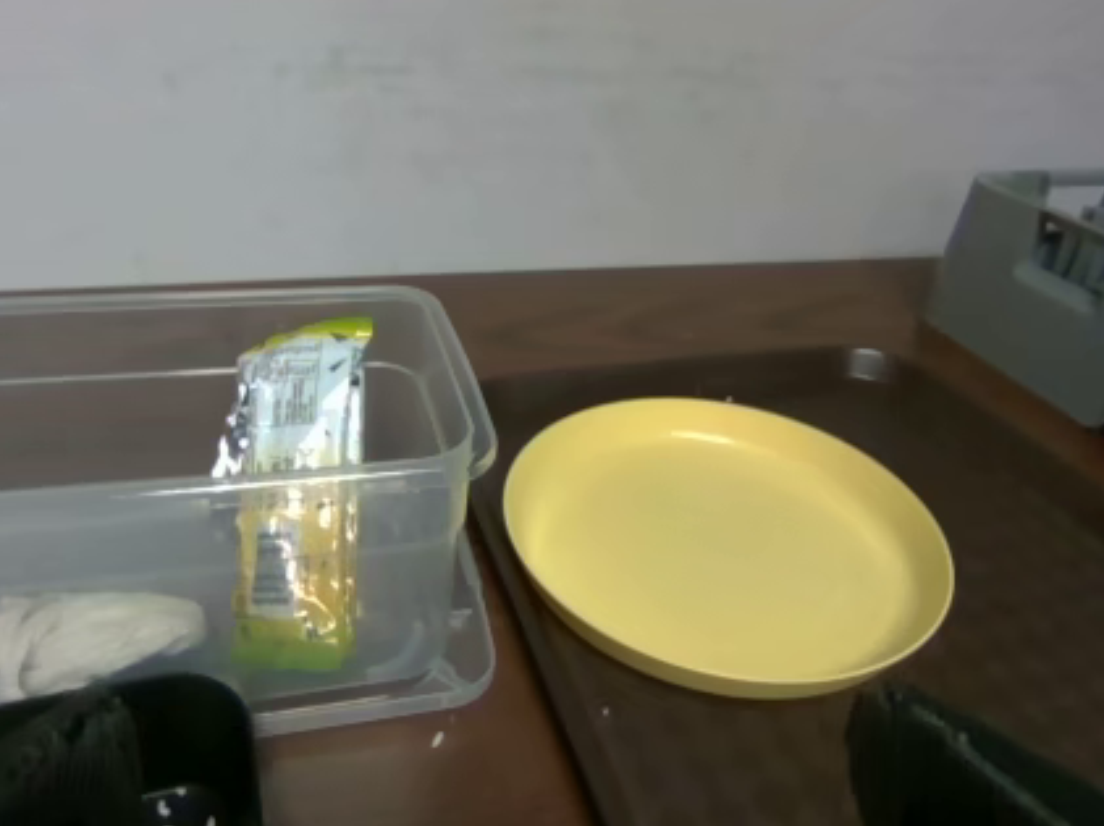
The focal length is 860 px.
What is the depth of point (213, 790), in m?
0.259
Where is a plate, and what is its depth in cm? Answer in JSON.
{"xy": [735, 554], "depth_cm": 36.5}
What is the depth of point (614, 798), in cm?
26.6
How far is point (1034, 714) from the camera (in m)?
0.304
